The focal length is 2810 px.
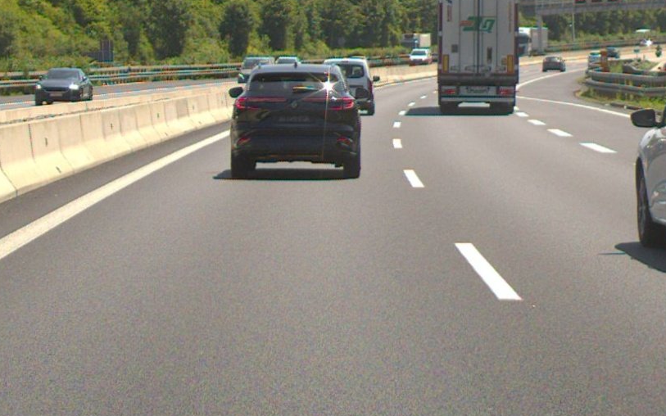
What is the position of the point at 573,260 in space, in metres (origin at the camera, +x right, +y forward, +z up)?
(1.92, 22.56, -0.41)

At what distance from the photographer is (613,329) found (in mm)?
16595

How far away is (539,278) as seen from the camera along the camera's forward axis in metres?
20.4

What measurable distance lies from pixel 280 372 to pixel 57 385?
1273mm

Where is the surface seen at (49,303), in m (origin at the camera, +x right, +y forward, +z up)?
(-1.83, 18.07, -0.61)

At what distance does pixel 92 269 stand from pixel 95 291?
5.77 ft

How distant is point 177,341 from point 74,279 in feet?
13.8

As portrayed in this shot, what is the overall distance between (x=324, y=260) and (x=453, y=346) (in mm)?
6646

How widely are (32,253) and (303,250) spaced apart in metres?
2.24

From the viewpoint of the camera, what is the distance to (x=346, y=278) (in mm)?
20303

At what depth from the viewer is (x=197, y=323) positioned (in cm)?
1672

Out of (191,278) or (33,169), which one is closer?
(191,278)

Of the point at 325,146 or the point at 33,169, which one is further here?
the point at 325,146

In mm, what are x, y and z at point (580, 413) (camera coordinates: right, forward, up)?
(1094, 12489, -902)

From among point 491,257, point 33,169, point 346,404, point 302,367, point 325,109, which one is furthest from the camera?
point 325,109

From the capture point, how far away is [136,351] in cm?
1506

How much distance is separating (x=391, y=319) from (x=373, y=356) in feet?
6.19

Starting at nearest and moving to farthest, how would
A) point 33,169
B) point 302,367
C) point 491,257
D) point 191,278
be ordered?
point 302,367
point 191,278
point 491,257
point 33,169

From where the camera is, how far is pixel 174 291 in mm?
19170

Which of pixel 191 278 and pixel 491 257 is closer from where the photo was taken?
pixel 191 278

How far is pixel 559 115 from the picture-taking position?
79.5 metres

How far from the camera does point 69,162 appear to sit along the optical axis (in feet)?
122

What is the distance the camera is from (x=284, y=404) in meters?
12.8
